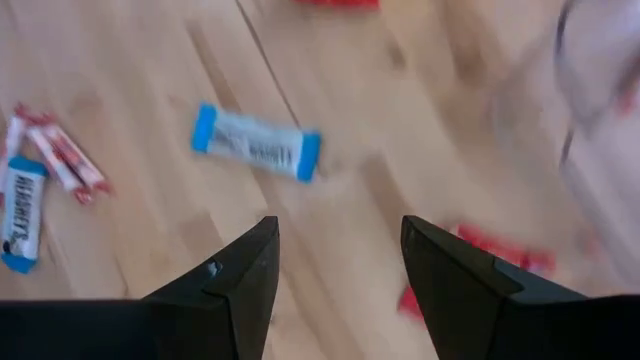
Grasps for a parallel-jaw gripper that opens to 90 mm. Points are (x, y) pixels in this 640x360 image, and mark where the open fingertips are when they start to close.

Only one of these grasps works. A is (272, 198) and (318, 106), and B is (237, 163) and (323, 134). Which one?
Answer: A

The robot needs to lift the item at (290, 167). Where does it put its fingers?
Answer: [[251, 194], [272, 94]]

